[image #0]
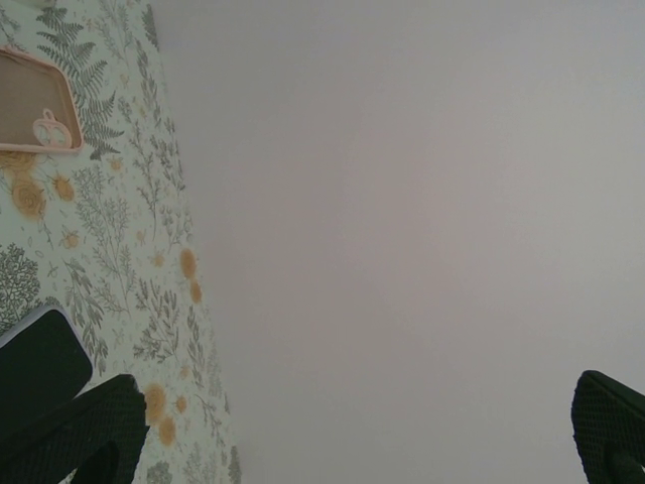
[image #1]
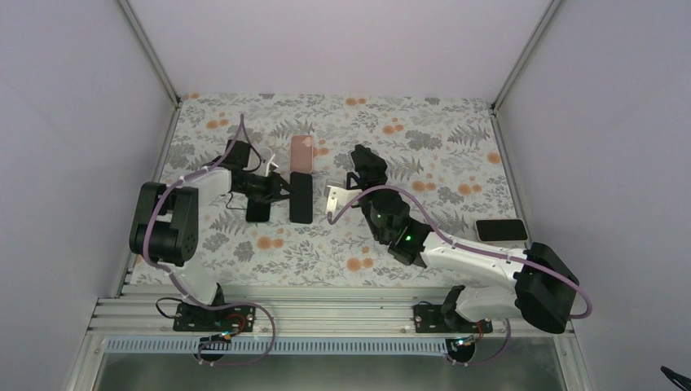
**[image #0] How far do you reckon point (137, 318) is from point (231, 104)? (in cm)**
29.4

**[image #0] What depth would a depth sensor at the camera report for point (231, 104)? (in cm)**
57.8

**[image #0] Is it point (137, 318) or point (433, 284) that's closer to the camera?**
point (137, 318)

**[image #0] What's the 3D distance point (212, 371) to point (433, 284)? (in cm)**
32.1

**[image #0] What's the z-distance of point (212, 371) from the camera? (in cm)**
59.8

